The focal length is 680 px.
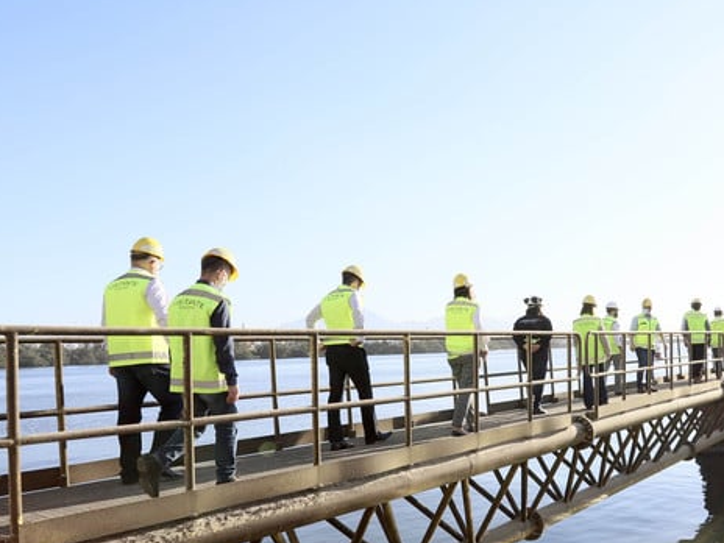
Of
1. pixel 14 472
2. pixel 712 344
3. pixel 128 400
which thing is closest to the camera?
pixel 14 472

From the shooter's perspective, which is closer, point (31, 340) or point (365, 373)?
point (31, 340)

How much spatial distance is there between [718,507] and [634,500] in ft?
8.28

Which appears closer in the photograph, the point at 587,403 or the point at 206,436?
the point at 587,403

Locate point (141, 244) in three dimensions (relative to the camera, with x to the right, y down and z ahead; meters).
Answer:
(-1.76, -0.18, 6.08)

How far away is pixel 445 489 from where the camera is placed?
803cm

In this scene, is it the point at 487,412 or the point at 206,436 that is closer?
the point at 487,412

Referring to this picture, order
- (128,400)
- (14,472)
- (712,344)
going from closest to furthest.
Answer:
(14,472), (128,400), (712,344)

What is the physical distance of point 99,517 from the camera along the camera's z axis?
4.76 metres

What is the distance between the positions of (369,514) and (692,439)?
39.6 feet

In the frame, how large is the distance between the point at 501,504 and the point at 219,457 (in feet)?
16.5

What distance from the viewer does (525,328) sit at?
9.90 metres

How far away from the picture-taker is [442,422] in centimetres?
1143

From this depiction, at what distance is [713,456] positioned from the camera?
21261mm

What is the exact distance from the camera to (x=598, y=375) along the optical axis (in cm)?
1018

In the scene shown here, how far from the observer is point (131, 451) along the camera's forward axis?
251 inches

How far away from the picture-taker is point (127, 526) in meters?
4.90

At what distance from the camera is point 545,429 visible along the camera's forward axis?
9.09 metres

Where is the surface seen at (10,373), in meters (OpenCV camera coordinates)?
(-1.96, 0.61, 4.26)

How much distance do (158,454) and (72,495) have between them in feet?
3.53

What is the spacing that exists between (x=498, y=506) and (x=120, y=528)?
18.3 feet

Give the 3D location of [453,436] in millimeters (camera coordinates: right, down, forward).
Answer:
(1104, 1992, 7981)

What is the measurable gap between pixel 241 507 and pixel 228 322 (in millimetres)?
1504
